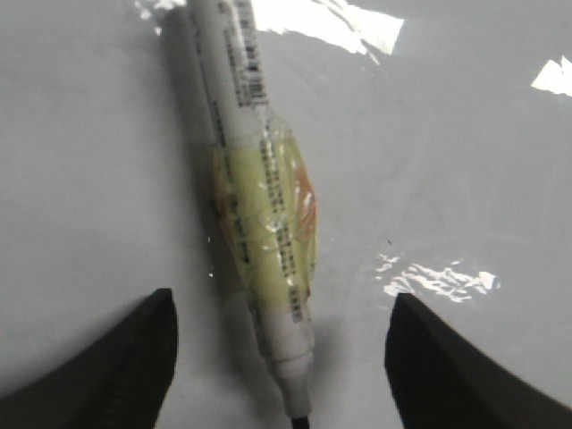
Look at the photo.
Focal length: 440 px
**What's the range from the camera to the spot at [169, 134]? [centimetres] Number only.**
13

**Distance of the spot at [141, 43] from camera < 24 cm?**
yes

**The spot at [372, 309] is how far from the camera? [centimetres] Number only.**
15

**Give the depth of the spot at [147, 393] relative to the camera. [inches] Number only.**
4

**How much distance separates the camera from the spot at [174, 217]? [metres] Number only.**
0.13

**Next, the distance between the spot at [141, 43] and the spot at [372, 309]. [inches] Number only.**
4

